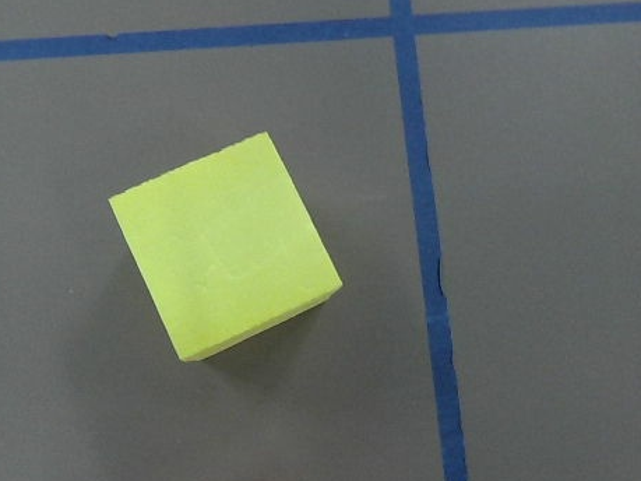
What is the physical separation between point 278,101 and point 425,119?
6.7 centimetres

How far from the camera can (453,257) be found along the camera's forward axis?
28.7 centimetres

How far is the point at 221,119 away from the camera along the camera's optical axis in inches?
11.46

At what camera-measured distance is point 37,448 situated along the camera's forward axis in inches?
10.30

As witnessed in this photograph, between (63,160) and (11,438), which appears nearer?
(11,438)

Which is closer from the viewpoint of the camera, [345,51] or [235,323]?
[235,323]

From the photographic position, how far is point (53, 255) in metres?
0.276

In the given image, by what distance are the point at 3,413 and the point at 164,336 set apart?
0.239 feet

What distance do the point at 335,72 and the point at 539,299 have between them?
136 millimetres

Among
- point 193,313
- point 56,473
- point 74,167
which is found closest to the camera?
point 193,313

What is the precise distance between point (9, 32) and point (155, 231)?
0.473 feet

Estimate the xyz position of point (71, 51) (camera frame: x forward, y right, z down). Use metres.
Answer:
(0.292, -0.113, -0.086)

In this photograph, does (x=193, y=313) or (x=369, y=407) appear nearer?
(x=193, y=313)

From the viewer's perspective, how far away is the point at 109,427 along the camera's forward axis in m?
0.265

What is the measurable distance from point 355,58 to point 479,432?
0.174m

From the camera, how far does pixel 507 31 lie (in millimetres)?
307

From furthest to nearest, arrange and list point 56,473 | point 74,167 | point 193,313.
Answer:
point 74,167
point 56,473
point 193,313

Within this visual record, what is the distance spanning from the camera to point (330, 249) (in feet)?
0.933

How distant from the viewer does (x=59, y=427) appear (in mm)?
264

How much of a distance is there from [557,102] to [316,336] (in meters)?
0.154

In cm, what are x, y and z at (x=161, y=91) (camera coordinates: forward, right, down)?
(29.1, -7.2, -6.7)

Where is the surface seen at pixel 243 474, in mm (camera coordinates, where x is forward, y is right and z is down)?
(265, -32, 97)

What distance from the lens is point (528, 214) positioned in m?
0.293
